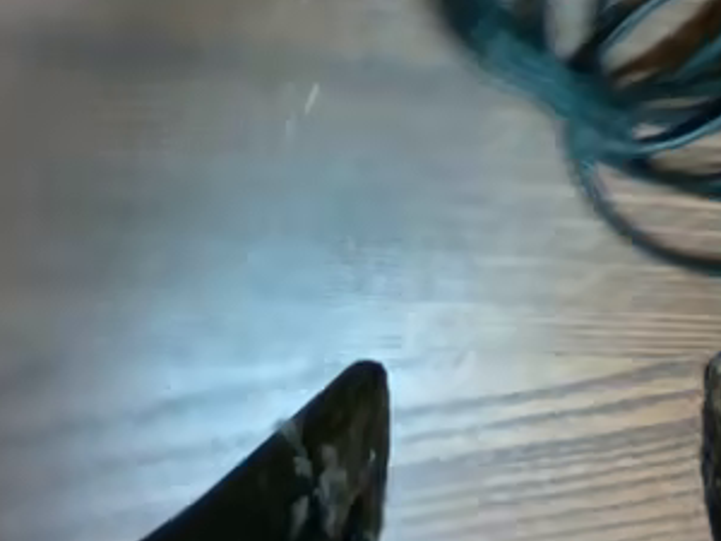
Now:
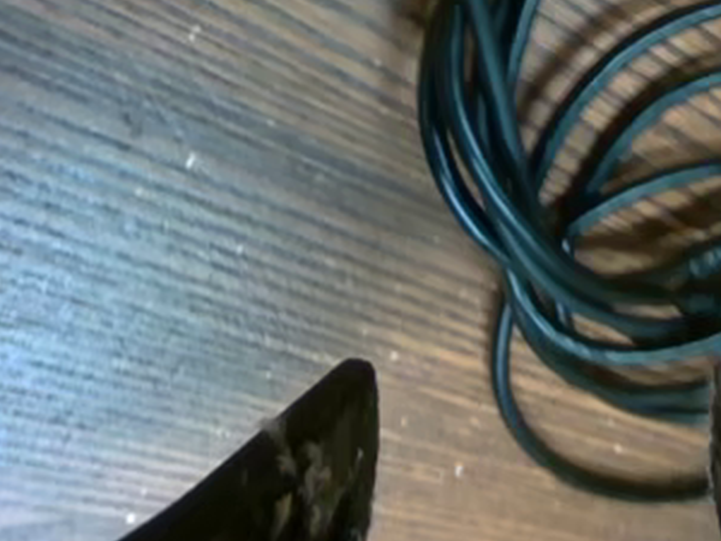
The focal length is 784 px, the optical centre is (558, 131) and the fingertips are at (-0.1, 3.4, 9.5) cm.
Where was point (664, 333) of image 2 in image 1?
[692, 117]
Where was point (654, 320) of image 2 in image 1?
[678, 109]
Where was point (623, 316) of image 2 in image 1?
[648, 109]
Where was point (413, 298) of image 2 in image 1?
[503, 152]
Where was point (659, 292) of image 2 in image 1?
[672, 86]
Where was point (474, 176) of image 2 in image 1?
[502, 47]
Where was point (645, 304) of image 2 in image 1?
[663, 97]
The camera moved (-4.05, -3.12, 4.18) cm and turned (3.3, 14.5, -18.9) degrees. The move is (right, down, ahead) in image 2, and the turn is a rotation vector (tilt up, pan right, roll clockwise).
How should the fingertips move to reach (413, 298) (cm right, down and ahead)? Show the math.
In image 1: (503, 152)
Lens distortion: small
Without the rotation = (503, 152) rotated by (-3.3, -14.5, 18.9) degrees = (287, 145)
Shift in y = 145 − 298 = -153 px
Pixels from centre = 145 − 131 = 14 px
Depth = (focal length × move down − pixels from centre × move ahead) ÷ shift = (784 × (-3.12) − 14 × 4.18) ÷ (-153) = (-2446.08 − 58.52) ÷ (-153) = -2504.6 ÷ (-153) = 16.4 cm
Right of the camera = (x − centre x) × depth ÷ focal length = (413 − 558) × 16.4 ÷ 784 = -3.0 cm
Down from the camera = (y − centre y) × depth ÷ focal length = (298 − 131) × 16.4 ÷ 784 = 3.5 cm
Offset = (right, down, depth) − fingertips = (-3.0, 3.5, 16.4) − (-0.1, 3.4, 9.5) = (-2.9, 0.1, 6.9) cm
Would closing now pinch that exact spot? no
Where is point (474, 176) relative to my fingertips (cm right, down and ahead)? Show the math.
In image 1: (502, 47)
Lens distortion: small
Without the rotation = (502, 47) rotated by (-3.3, -14.5, 18.9) degrees = (324, 41)
Shift in x = 324 − 474 = -150 px
Pixels from centre = 324 − 558 = -234 px
Depth = (focal length × move right − pixels from centre × move ahead) ÷ shift = (784 × (-4.05) − (-234) × 4.18) ÷ (-150) = (-3175.2 − (-978.12)) ÷ (-150) = -2197.08 ÷ (-150) = 14.6 cm
Right of the camera = (x − centre x) × depth ÷ focal length = (474 − 558) × 14.6 ÷ 784 = -1.6 cm
Down from the camera = (y − centre y) × depth ÷ focal length = (176 − 131) × 14.6 ÷ 784 = 0.8 cm
Offset = (right, down, depth) − fingertips = (-1.6, 0.8, 14.6) − (-0.1, 3.4, 9.5) = (-1.5, -2.6, 5.1) cm
Would closing now pinch that exact spot? no
